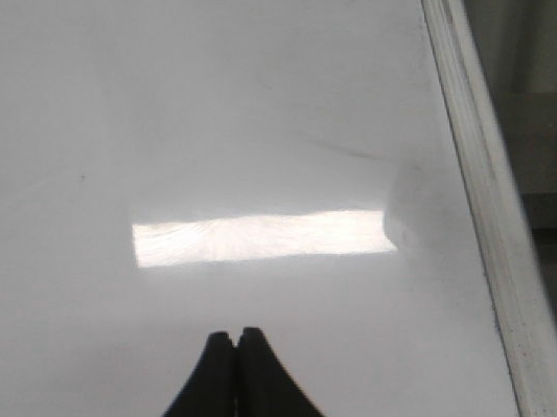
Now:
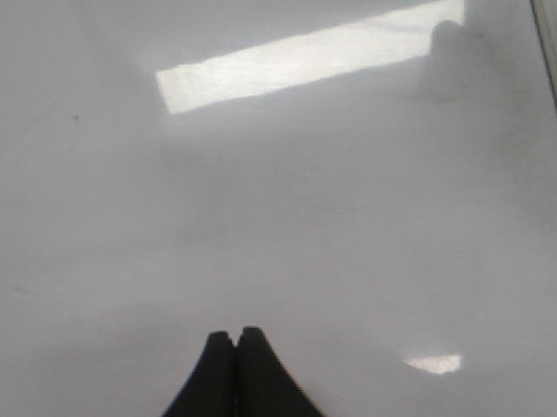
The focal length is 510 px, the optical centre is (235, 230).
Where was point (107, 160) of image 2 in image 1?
[99, 216]
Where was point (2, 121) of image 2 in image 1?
[15, 173]
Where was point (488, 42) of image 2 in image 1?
[423, 176]
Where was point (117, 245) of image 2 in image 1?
[91, 288]
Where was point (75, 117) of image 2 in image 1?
[81, 179]
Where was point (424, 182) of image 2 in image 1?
[367, 272]
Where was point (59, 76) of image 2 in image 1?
[75, 147]
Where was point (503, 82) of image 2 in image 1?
[433, 205]
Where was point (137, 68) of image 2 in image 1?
[142, 151]
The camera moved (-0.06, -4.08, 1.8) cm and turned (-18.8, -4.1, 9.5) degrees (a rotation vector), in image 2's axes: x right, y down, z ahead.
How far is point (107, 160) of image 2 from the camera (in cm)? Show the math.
Same point in image 1: (99, 216)
Lens distortion: small
Without the rotation = (99, 216) rotated by (18.8, 4.1, -9.5) degrees = (116, 65)
Parallax in y = 65 - 160 = -95 px
Pixels from centre = 65 - 230 = -165 px
Depth = (focal length * move down - pixels from centre * move ahead) / parallax = (510 * (-4.08) - (-165) * 1.8) / (-95) = (-2080.8 - (-297)) / (-95) = -1783.8 / (-95) = 18.8 cm
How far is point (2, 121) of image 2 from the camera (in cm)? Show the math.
Same point in image 1: (15, 173)
Lens distortion: small
Without the rotation = (15, 173) rotated by (18.8, 4.1, -9.5) degrees = (20, 34)
Parallax in y = 34 - 121 = -87 px
Pixels from centre = 34 - 230 = -196 px
Depth = (focal length * move down - pixels from centre * move ahead) / parallax = (510 * (-4.08) - (-196) * 1.8) / (-87) = (-2080.8 - (-352.8)) / (-87) = -1728 / (-87) = 19.9 cm
